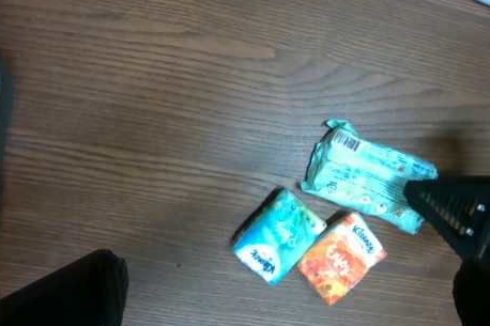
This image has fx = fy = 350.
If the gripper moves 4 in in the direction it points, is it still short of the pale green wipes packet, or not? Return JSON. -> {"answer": true}
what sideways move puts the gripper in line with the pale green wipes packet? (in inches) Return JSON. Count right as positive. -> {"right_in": 2.8}
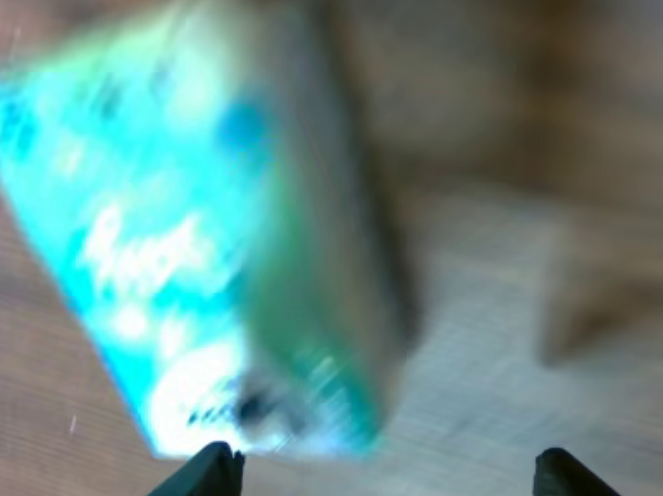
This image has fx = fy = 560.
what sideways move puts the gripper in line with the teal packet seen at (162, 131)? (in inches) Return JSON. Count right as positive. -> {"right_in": -1.2}
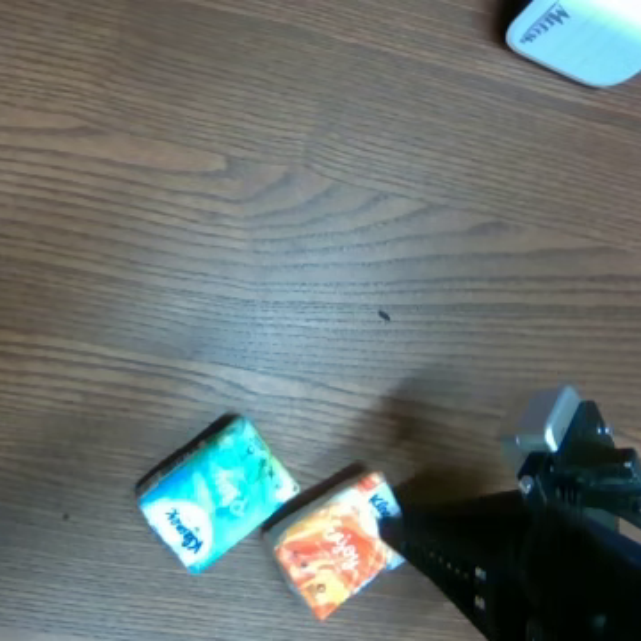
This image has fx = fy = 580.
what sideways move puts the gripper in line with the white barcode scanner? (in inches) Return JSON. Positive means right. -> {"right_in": 8.2}
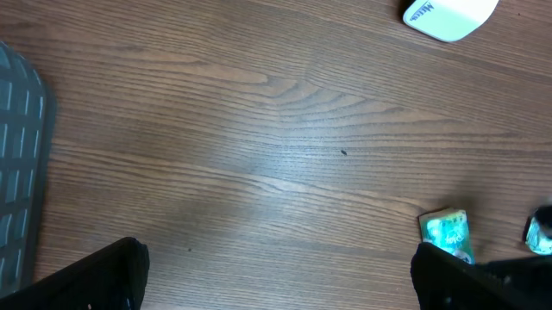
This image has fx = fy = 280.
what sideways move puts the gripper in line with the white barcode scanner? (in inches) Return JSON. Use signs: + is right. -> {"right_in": 8.2}
